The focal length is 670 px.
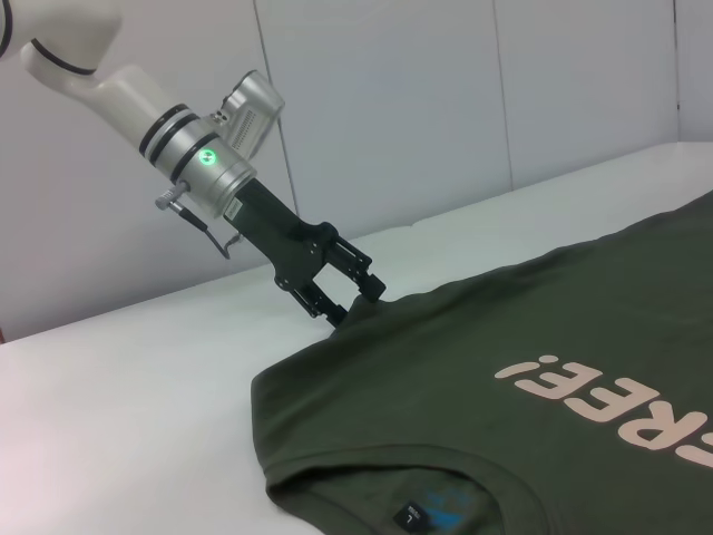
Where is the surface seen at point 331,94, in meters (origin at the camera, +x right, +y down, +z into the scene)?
(-0.044, -0.247, 0.952)

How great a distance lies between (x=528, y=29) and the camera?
108.5 cm

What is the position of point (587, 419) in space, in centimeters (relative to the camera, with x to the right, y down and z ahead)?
(13.3, 8.9, 40.2)

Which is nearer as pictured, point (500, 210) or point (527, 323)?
point (527, 323)

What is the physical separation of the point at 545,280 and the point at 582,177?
52.2 cm

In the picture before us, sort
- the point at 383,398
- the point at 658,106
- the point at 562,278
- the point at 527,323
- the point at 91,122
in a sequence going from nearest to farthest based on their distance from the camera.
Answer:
the point at 383,398 → the point at 527,323 → the point at 562,278 → the point at 91,122 → the point at 658,106

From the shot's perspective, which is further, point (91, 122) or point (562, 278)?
point (91, 122)

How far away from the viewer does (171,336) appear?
2.288ft

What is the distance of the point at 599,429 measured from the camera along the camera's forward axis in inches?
15.35

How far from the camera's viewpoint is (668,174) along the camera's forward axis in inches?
39.94

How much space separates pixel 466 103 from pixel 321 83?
0.809ft

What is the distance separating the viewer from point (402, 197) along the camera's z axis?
3.386 ft

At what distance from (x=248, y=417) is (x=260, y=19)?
0.591 metres

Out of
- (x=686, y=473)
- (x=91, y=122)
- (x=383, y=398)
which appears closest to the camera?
(x=686, y=473)

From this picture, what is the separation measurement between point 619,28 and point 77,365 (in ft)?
3.329

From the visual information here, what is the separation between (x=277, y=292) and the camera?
0.784m

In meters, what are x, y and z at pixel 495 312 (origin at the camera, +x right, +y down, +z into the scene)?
(0.115, 0.037, 0.588)

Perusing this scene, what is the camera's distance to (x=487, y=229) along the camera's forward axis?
0.895 metres

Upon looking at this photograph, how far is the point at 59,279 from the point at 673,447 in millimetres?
715

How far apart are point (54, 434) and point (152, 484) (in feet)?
0.463

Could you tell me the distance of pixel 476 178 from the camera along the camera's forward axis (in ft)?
3.576

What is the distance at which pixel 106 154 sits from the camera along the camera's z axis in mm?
831

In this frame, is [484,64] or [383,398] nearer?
[383,398]
